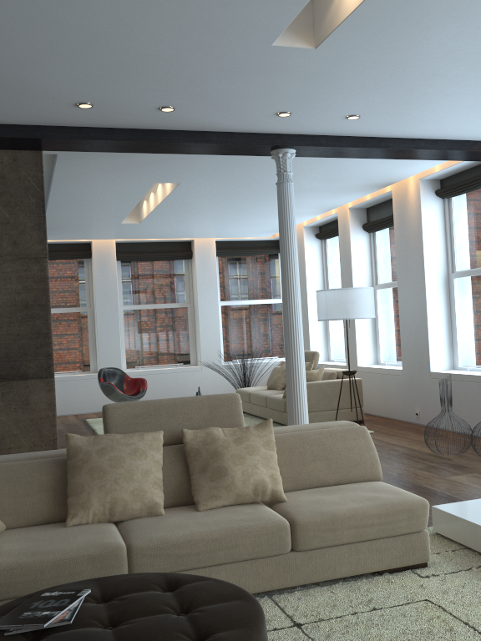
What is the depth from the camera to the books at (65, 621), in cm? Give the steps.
Edge pixels: (3, 634), (84, 599)
Actual size across the view ≈ 30.5 cm
Size in pixels = √((84 − 3)² + (634 − 599)²) = 88 px
Focal length ≈ 740 px
Depth = focal length × actual size ÷ size in pixels = 740 × 30.5 ÷ 88 = 256.5 cm
